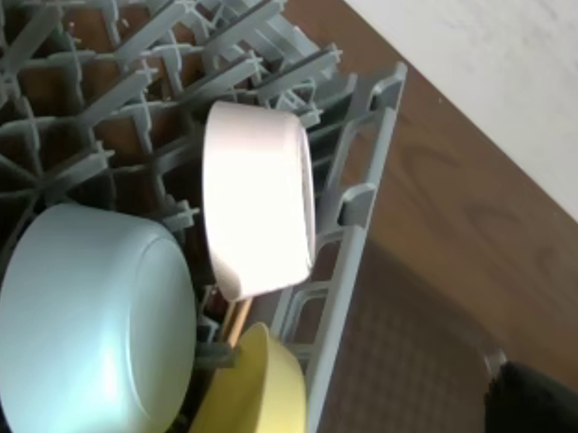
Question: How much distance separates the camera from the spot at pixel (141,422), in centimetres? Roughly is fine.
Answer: It's 25cm away.

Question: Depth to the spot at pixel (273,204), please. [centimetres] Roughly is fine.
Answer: Around 31cm.

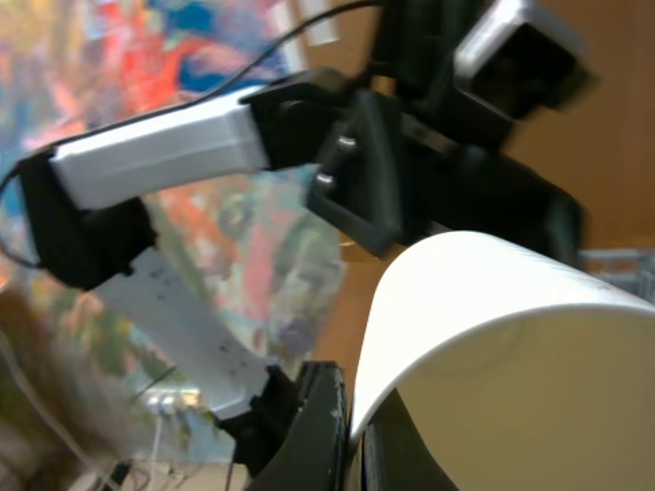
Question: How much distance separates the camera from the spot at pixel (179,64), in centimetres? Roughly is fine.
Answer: It's 94cm away.

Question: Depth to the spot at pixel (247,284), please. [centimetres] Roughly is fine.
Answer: Around 118cm.

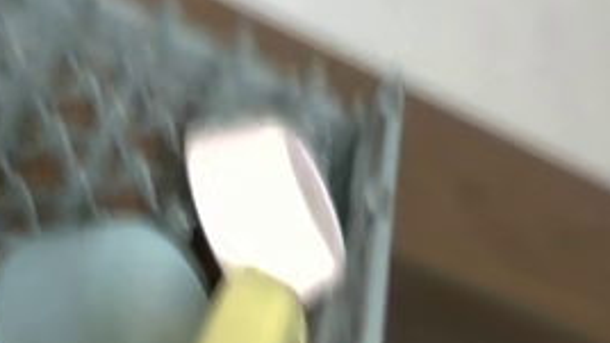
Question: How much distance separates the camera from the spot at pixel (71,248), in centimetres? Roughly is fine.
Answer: It's 31cm away.

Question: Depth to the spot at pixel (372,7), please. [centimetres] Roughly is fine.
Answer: Around 64cm.

